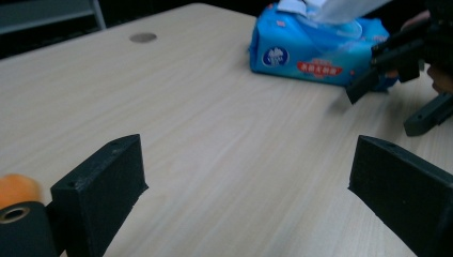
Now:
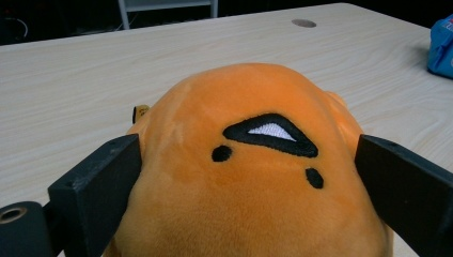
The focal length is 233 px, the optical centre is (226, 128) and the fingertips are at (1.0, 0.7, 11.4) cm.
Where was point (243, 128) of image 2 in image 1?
out of view
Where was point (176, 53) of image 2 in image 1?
out of view
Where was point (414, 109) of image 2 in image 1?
[225, 122]
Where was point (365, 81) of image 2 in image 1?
[186, 99]
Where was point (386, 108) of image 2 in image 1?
[197, 129]
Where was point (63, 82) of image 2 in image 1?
out of view
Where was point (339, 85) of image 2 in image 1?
[158, 109]
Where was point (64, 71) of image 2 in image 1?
out of view
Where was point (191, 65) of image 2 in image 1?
out of view
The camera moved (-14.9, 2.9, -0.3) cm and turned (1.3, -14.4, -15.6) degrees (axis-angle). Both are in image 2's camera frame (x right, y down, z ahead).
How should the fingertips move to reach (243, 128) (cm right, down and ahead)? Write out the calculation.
Match in image 1: out of view, so can't triangulate
Estimated depth ≈ 7.5 cm
Right of the camera = (x − centre x) × depth / focal length = (243 − 226) × 7.5 / 233 = 0.5 cm
Down from the camera = (y − centre y) × depth / focal length = (128 − 128) × 7.5 / 233 = 0.0 cm
From the fingertips = (right, down, depth) − fingertips = (0.5, 0.0, 7.5) − (1.0, 0.7, 11.4) = (-0.5, -0.7, -3.9) cm
Between the fingers? no
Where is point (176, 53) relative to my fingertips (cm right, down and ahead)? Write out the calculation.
Match in image 1: out of view, so can't triangulate
Estimated depth ≈ 32.7 cm
Right of the camera ≈ -7.0 cm
Down from the camera ≈ -10.7 cm
From the fingertips = (right, down, depth) − fingertips = (-7.0, -10.7, 32.7) − (1.0, 0.7, 11.4) = (-8.0, -11.4, 21.3) cm
Between the fingers? no
